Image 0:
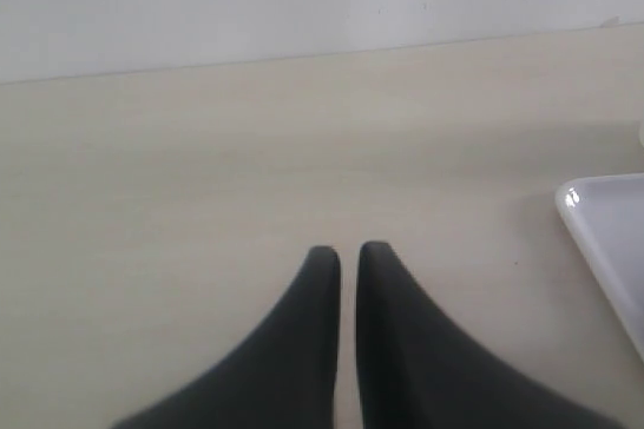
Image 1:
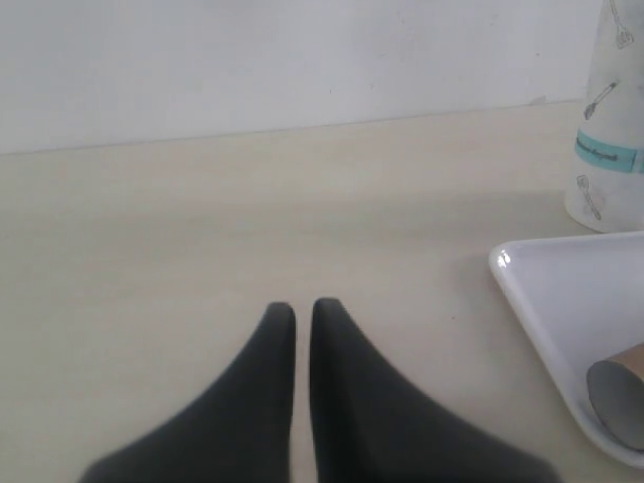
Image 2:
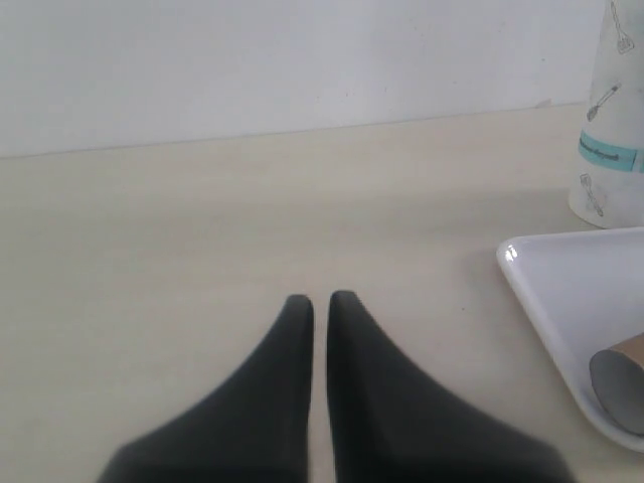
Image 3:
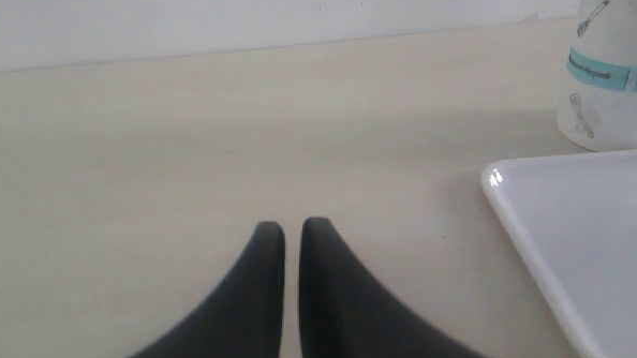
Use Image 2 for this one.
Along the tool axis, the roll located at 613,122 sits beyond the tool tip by 11.8 inches.
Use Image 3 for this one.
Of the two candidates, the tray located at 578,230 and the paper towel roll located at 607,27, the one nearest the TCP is the tray.
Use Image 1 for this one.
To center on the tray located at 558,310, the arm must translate right.
